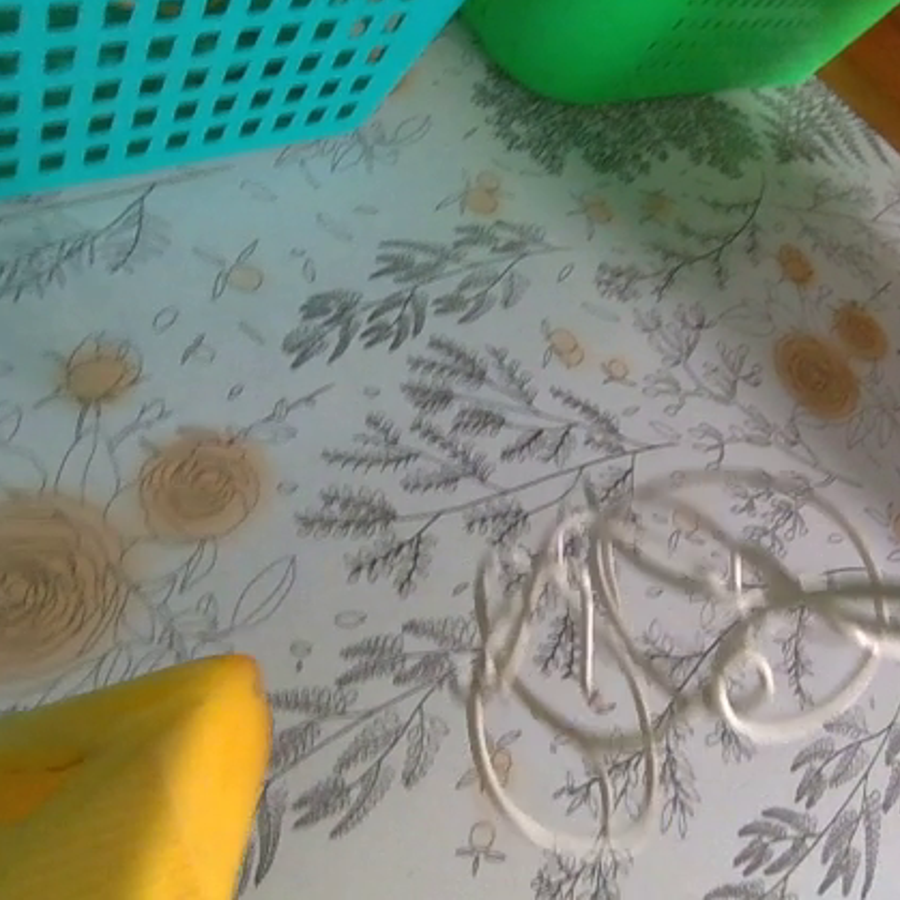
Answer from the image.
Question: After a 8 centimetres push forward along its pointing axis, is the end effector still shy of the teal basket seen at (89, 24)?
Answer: Yes.

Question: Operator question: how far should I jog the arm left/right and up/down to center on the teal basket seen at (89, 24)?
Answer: Move 10.0 centimetres to the left and 6.4 centimetres up.

